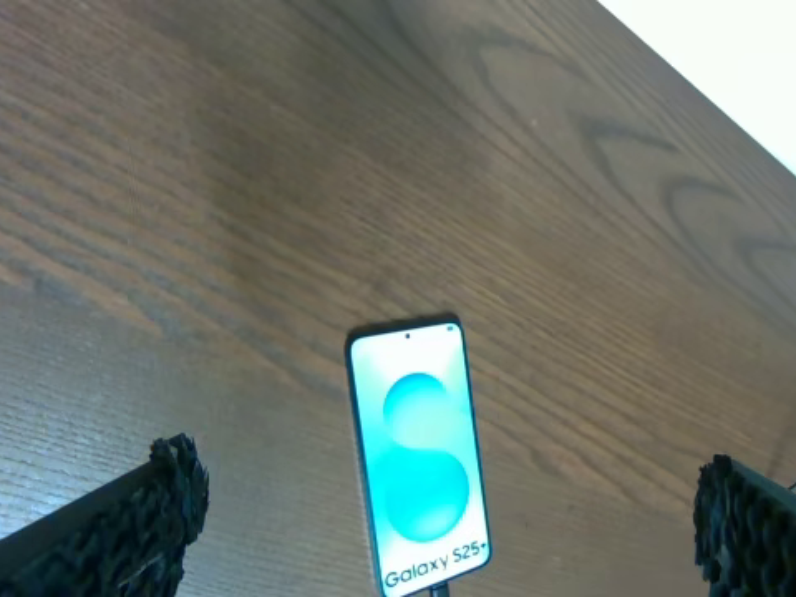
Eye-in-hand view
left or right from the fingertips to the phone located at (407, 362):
left
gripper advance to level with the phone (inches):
8.0
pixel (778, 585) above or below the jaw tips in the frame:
below
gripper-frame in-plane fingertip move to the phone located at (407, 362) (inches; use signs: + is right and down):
-1.0, 4.1
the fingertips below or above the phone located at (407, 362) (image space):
below
